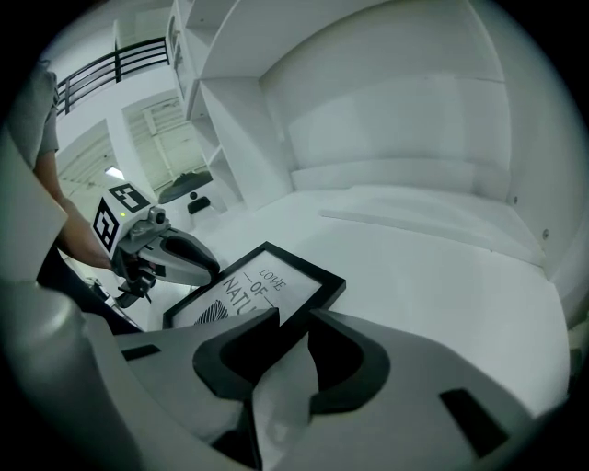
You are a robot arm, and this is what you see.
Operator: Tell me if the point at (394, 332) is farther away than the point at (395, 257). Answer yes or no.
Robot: No.
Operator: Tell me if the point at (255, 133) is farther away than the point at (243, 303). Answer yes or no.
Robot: Yes.
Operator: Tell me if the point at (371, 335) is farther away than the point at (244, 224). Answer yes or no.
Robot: No.
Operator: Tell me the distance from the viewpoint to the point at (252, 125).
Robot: 40.4 cm.
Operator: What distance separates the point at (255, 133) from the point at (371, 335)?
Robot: 59.4 cm.
